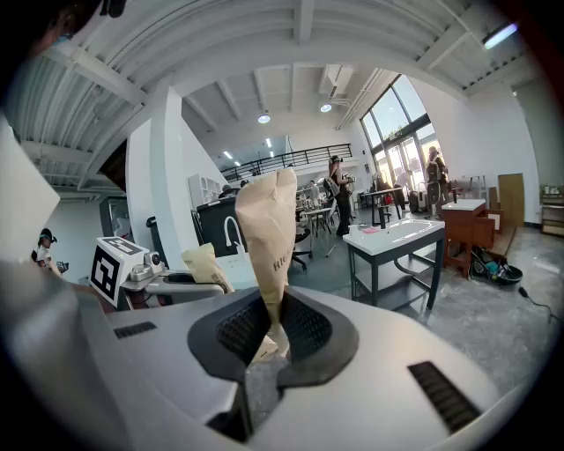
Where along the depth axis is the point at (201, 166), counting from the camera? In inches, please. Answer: It's roughly 112.4 in from the lens.
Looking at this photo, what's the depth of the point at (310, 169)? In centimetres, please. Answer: 590.0 cm.
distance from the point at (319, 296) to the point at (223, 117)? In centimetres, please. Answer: Around 702.8 cm, point to point.
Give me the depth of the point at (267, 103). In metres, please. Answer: About 4.437 m.
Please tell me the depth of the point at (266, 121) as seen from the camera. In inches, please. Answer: Depth: 195.5 in.
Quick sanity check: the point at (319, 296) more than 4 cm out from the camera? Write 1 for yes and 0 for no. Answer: 1
